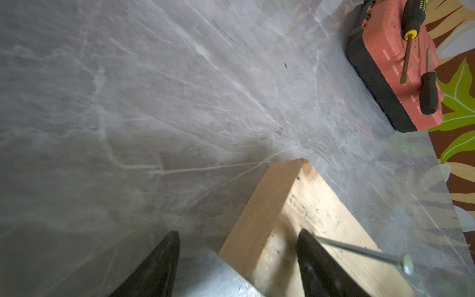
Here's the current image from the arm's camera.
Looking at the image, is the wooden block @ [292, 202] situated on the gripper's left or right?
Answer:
The answer is right.
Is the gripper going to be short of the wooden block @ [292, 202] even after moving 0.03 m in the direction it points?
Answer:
no
